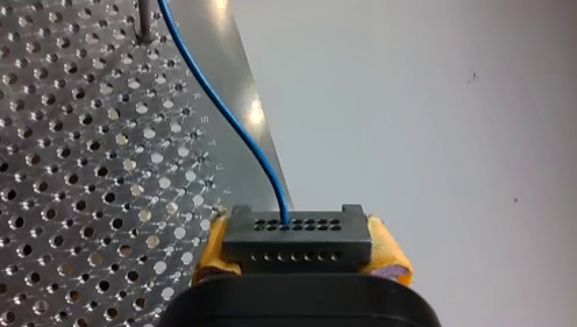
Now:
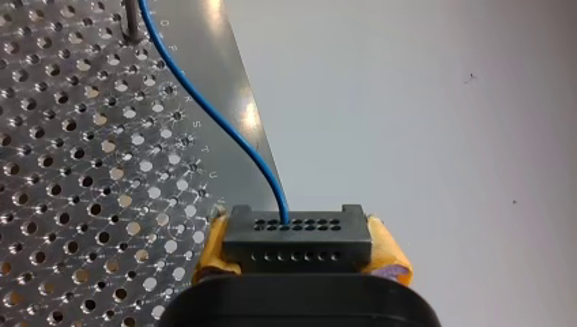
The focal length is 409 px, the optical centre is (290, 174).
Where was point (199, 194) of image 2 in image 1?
[206, 184]
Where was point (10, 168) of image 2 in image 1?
[31, 158]
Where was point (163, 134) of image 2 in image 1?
[173, 128]
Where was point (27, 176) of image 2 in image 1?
[47, 166]
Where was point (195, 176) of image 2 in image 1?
[202, 168]
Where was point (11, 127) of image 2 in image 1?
[32, 121]
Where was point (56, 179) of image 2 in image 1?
[73, 169]
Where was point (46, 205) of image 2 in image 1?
[65, 192]
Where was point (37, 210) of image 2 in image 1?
[56, 197]
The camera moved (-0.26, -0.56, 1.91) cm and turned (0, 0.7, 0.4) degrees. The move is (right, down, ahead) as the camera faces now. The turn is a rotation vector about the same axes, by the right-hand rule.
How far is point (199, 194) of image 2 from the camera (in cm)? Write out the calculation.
Match in image 1: (206, 184)
Lens distortion: small
With the camera's turn undone = (206, 184) rotated by (0, -0.7, -0.4) degrees = (201, 185)
Parallax in y = 185 − 194 = -9 px, too small to triangulate
Depth by eye ≈ 30.1 cm
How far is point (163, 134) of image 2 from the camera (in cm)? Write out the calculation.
Match in image 1: (173, 128)
Lens distortion: small
With the camera's turn undone = (173, 128) rotated by (0, -0.7, -0.4) degrees = (167, 129)
Parallax in y = 129 − 134 = -5 px, too small to triangulate
Depth by eye ≈ 30.1 cm
